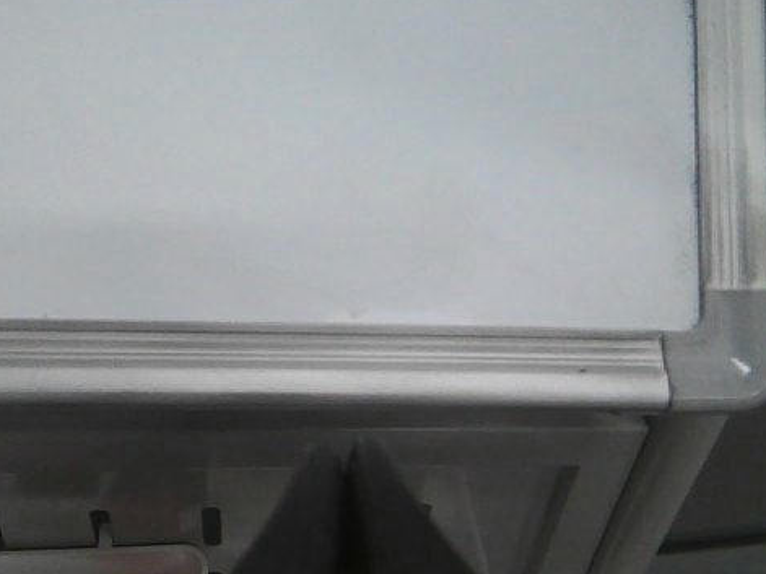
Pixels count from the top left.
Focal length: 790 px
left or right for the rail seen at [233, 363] Left.
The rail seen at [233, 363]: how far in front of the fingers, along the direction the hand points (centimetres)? 7.7 centimetres.
